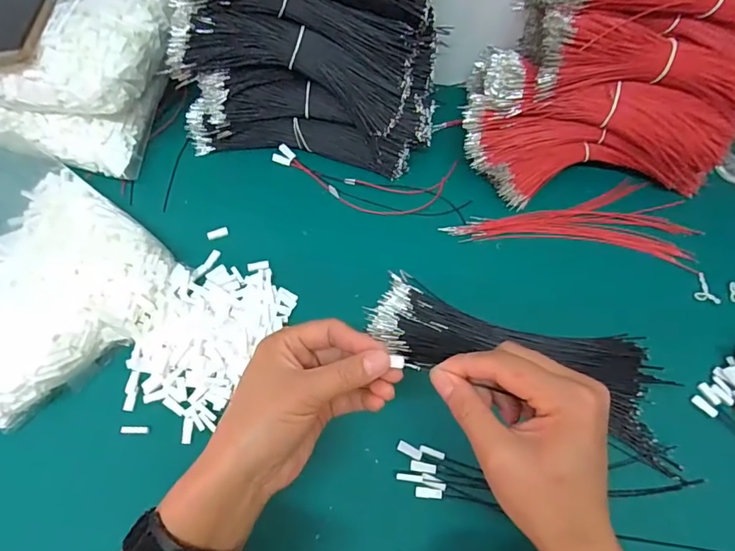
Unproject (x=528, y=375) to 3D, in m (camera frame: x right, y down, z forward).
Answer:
(0.085, 0.053, 0.254)

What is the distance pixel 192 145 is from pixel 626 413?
493mm

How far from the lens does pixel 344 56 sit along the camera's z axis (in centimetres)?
46.2

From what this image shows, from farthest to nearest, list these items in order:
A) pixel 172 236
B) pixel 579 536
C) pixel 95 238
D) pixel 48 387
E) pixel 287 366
pixel 172 236 → pixel 95 238 → pixel 48 387 → pixel 287 366 → pixel 579 536

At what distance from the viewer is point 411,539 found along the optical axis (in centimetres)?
35.1

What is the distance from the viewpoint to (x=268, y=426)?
272 millimetres

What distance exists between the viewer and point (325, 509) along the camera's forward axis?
14.06 inches

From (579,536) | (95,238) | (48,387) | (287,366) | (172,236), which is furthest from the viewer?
(172,236)

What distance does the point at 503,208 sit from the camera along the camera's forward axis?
49.0 centimetres

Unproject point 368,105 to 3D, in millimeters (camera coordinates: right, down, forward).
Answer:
(0, -168, 471)

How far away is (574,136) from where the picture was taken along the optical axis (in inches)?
18.85

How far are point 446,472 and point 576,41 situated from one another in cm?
37.3

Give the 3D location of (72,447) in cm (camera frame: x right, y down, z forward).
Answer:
(-34.8, 20.3, 55.6)

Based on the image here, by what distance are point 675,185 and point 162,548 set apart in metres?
0.54

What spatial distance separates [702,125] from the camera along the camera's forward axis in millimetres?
455

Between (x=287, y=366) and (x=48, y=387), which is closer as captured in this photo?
(x=287, y=366)

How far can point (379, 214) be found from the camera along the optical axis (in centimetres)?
48.8

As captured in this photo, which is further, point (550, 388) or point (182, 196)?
point (182, 196)

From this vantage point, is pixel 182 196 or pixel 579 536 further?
pixel 182 196

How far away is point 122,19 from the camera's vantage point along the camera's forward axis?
460 millimetres

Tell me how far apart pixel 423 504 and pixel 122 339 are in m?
0.28

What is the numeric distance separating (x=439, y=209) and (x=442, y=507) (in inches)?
10.85

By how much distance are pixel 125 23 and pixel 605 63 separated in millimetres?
451
